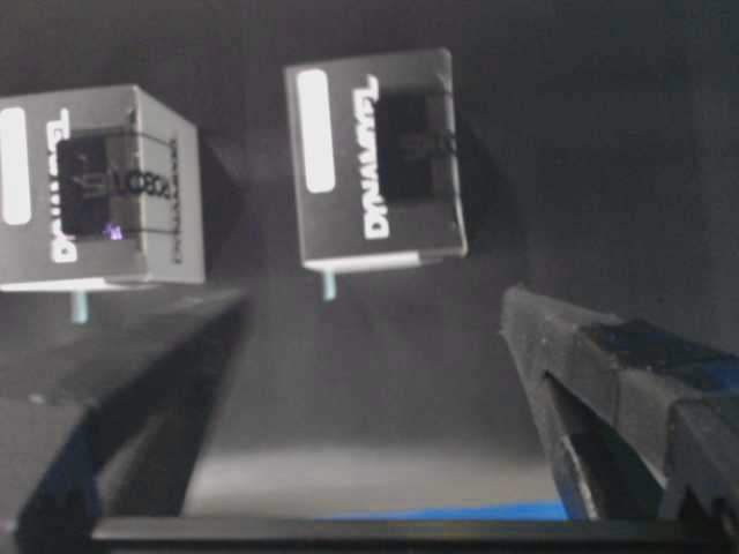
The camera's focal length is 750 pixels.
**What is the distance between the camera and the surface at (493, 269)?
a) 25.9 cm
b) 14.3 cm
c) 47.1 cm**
a)

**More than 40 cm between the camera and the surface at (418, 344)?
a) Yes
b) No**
b)

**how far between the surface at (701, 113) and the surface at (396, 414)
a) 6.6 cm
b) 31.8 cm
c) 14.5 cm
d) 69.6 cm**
c)

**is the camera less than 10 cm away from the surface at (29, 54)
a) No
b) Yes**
a)

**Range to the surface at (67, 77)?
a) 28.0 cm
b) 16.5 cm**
a)

